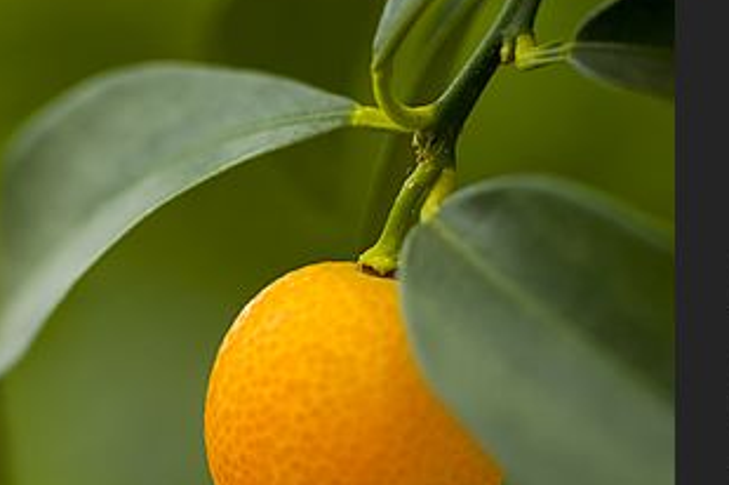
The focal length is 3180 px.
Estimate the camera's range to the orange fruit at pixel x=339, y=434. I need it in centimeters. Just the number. 34.1
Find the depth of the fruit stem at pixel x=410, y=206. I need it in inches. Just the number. 14.2
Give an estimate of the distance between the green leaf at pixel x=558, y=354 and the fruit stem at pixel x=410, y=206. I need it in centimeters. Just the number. 4.7
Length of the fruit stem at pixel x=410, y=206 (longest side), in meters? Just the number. 0.016
